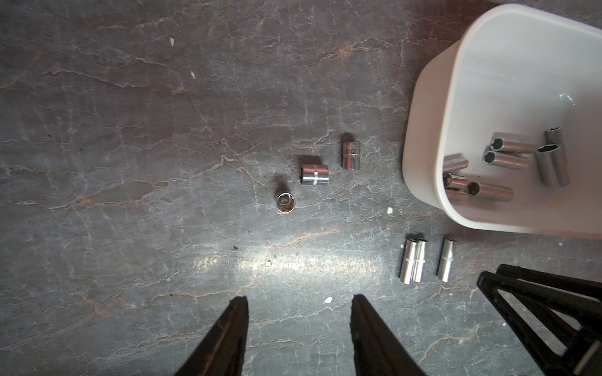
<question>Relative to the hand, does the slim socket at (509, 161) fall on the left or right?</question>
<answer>The answer is right.</answer>
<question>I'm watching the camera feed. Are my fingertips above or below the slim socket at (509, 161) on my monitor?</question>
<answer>In the photo, the fingertips are below the slim socket at (509, 161).</answer>
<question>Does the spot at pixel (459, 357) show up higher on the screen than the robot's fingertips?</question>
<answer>No.</answer>
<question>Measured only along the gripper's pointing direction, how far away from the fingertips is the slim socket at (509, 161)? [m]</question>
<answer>0.16 m or so.</answer>
